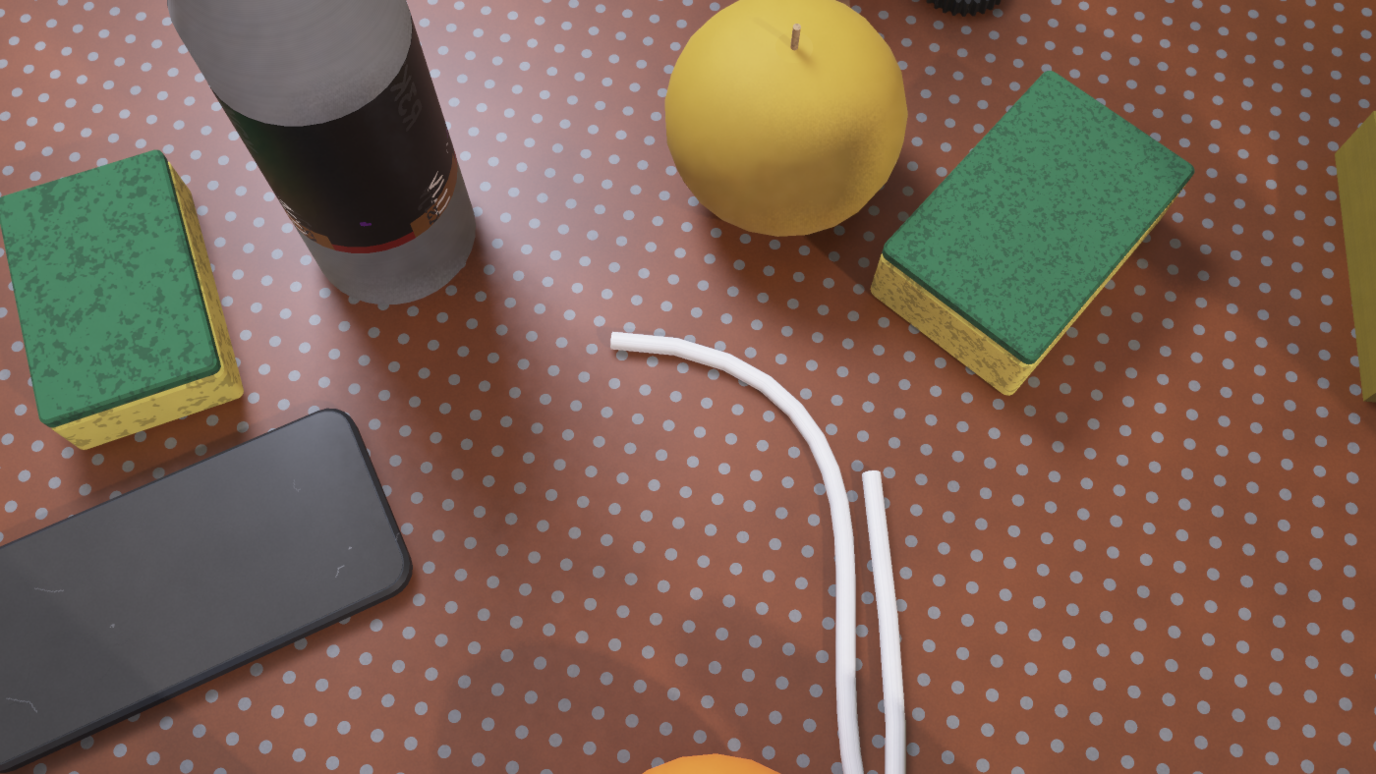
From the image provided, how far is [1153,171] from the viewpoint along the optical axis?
1.397 ft

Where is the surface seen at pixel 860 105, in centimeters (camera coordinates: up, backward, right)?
(9.0, -39.5, 5.5)

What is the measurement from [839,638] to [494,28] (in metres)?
0.27

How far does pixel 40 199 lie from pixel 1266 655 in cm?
44.0

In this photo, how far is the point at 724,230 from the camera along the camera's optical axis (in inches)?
17.99

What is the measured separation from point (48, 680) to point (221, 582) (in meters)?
0.06

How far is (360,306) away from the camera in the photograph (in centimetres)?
44.5

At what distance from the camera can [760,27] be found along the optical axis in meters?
0.40

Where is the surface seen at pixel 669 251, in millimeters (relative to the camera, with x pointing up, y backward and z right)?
(50, -454, -7)

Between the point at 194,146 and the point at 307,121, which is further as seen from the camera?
the point at 194,146

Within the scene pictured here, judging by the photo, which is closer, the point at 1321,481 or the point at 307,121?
the point at 307,121

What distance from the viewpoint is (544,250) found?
1.488 ft

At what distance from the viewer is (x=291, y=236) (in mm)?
455

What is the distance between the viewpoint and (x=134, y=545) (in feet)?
1.33

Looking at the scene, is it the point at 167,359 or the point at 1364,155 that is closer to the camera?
the point at 167,359

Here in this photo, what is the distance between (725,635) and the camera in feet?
1.32

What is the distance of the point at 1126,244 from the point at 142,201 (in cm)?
33.7
